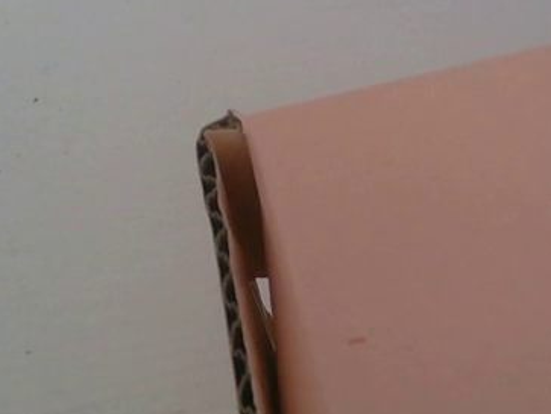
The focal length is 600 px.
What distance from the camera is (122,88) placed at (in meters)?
0.161

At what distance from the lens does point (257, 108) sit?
0.162 meters

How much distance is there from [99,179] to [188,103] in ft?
0.102

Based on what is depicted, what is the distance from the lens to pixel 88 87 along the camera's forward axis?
16.0cm

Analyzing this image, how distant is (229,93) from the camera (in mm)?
162

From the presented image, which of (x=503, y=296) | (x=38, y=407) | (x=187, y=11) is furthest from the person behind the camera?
(x=187, y=11)

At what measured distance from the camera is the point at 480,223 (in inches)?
2.55

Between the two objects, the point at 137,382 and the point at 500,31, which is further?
the point at 500,31

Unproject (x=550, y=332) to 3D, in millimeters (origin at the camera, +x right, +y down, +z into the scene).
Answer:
(28, 13, 60)

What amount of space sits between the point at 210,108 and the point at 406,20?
6.1cm

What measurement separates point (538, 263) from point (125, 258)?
0.110 meters

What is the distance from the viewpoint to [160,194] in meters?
0.155

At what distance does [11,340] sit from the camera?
144 millimetres

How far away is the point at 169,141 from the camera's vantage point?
6.24 inches

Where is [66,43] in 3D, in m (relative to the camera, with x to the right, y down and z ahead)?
(-0.057, -0.044, 0.163)

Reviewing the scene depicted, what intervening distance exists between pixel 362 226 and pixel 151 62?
0.377ft

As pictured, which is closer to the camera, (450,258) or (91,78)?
(450,258)

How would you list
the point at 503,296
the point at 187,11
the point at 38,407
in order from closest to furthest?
the point at 503,296
the point at 38,407
the point at 187,11

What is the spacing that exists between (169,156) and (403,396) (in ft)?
0.370

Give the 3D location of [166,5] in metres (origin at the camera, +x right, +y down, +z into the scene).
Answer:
(-0.030, -0.056, 0.167)

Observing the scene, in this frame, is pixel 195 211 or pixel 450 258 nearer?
pixel 450 258

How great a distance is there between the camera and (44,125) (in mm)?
157
